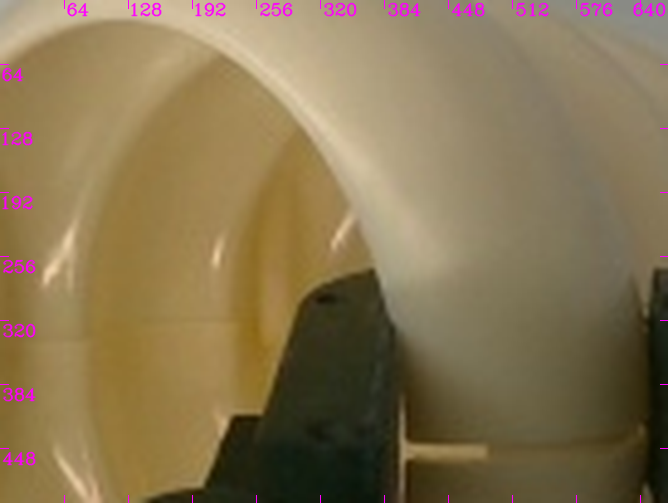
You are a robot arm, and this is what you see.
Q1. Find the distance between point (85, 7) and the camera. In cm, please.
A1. 9.9 cm.

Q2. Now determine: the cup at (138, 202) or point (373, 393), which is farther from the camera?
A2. The cup at (138, 202).

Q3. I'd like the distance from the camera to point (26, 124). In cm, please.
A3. 13.5 cm.

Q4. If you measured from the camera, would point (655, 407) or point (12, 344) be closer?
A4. Point (655, 407).

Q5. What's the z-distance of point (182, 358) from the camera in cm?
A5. 17.5 cm.

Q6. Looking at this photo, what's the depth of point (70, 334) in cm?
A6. 16.4 cm.

